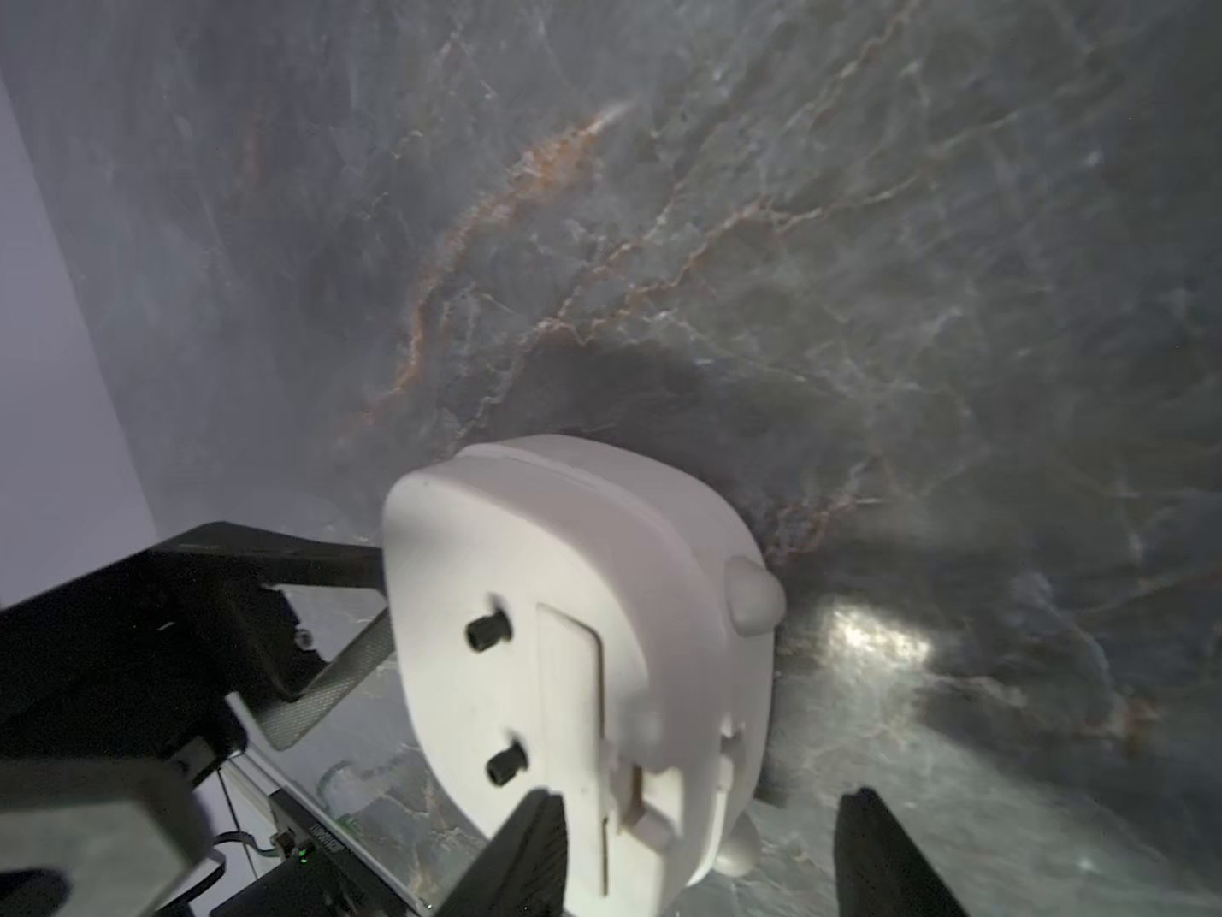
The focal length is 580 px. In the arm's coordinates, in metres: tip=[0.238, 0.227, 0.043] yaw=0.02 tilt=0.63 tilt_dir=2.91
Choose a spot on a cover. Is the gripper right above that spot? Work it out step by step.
Cover: pixel (570, 701)
Going straight down, the gripper lands at: (737, 778)
Offset right in the image ≈ -0.028 m
Offset up in the image ≈ 0.013 m
Image right, in the arm's axes = (cos(yaw), sin(yaw)) = (cos(0.02), sin(0.02)) = (1.000, 0.020)
Image up, in the arm's axes = (-sin(yaw), cos(yaw)) = (-0.020, 1.000)
Move = offset right × image right + offset up × image up = -0.028 × (1.000, 0.020) + 0.013 × (-0.020, 1.000) = (-0.028, 0.012) m
New position = tip + move = (0.238, 0.227) + (-0.028, 0.012) = (0.210, 0.239) m
Length of the move = √((-0.028)² + 0.012²) = 0.030 m
Lined up (within 0.02 m)? 0.030 ≥ 0.02, so no
